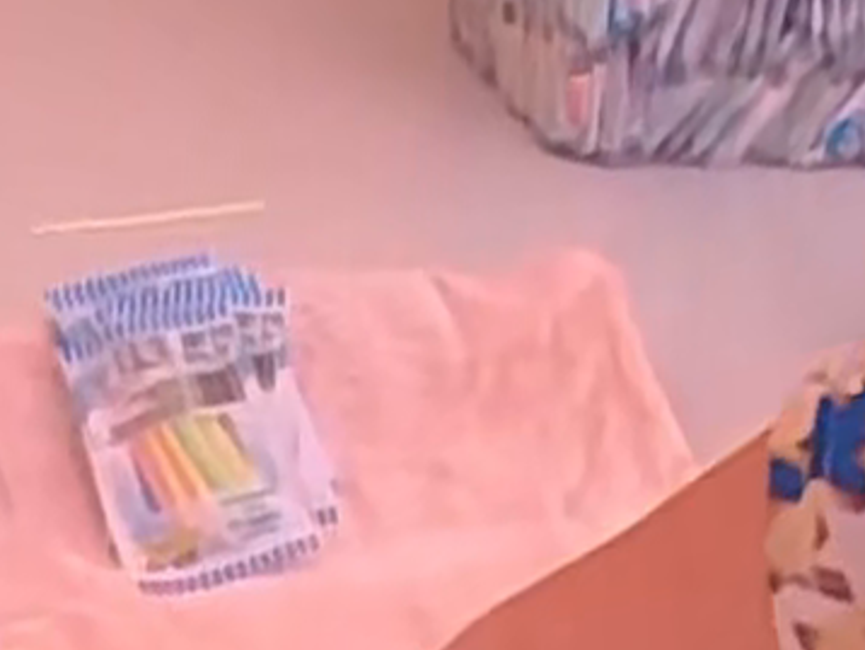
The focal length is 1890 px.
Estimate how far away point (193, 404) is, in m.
0.670
